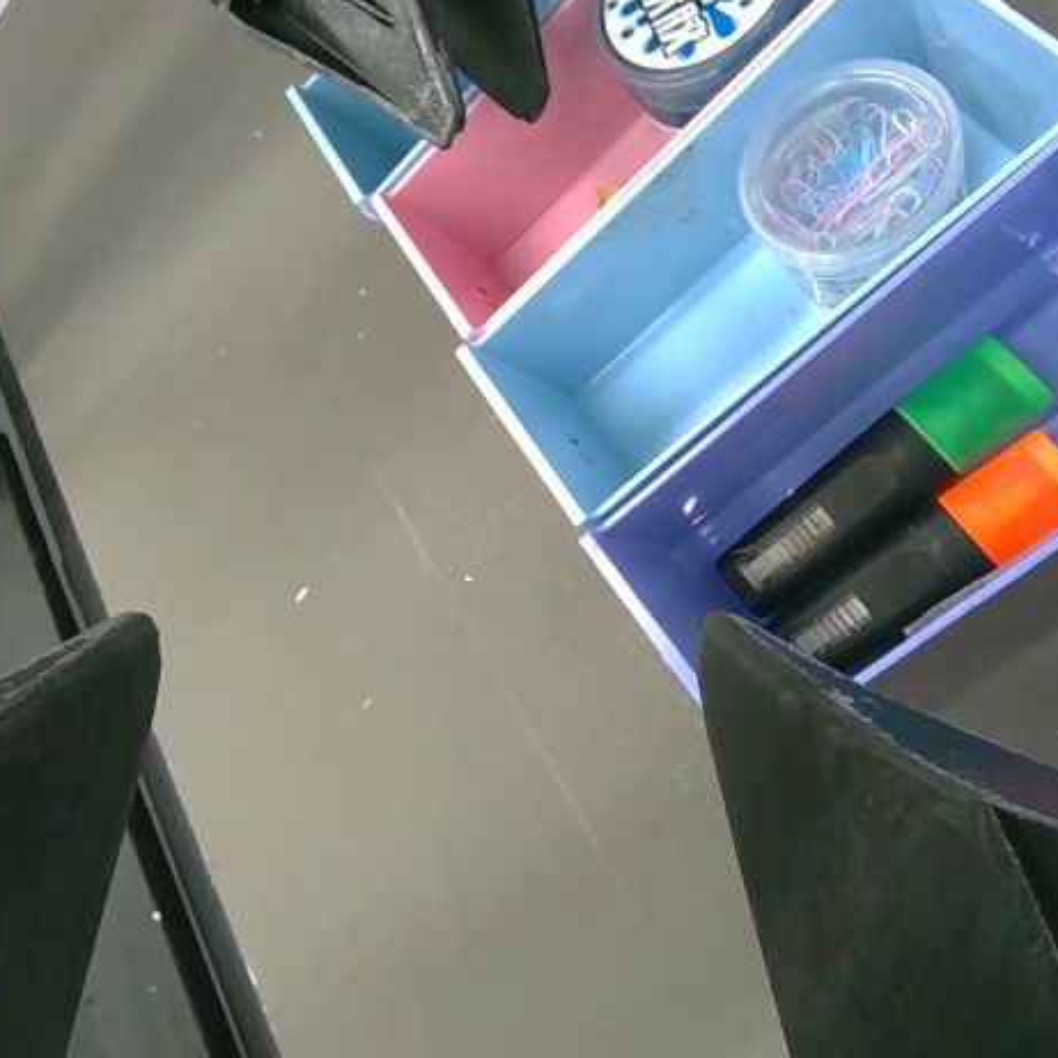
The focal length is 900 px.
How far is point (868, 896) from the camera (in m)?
0.091
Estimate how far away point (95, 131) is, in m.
0.569
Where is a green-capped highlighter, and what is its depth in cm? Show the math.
Pixel: (983, 402)
Opposite edges: (740, 595), (1025, 367)
Size in the image = √((1025 - 740)² + (595 - 367)²) = 365 px
True size ≈ 10.4 cm
Distance from the camera = focal length × true size / size in the image = 900 × 10.4 / 365 = 25.6 cm
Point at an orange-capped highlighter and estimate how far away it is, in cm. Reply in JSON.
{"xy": [1029, 489], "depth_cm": 25.1}
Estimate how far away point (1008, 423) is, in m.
0.256
